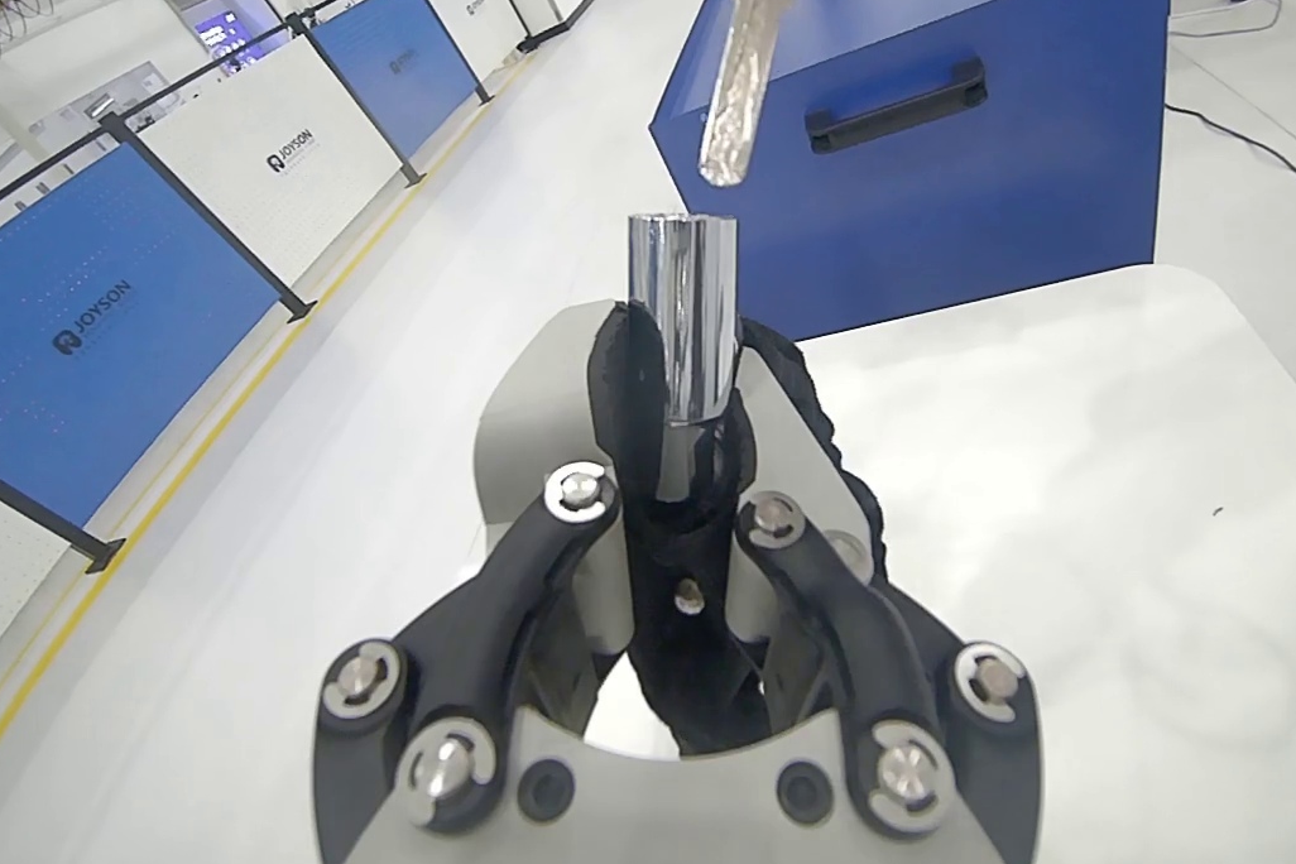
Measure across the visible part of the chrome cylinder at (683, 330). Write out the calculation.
Real size ≈ 3.9 cm
Edges: (682, 213), (684, 426)
Apparent size = sqrt((684 - 682)^2 + (426 - 213)^2) = 213 px
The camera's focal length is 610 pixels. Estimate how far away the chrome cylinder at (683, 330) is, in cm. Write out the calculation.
Distance from the camera = focal length * real size / apparent size = 610 * 3.9 / 213 = 11.2 cm
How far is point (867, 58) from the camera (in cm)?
47.7
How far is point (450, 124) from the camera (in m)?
4.794
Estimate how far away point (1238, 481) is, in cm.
33.9
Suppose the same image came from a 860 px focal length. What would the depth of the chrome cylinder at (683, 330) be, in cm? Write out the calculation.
Distance from the camera = focal length * real size / apparent size = 860 * 3.9 / 213 = 15.7 cm
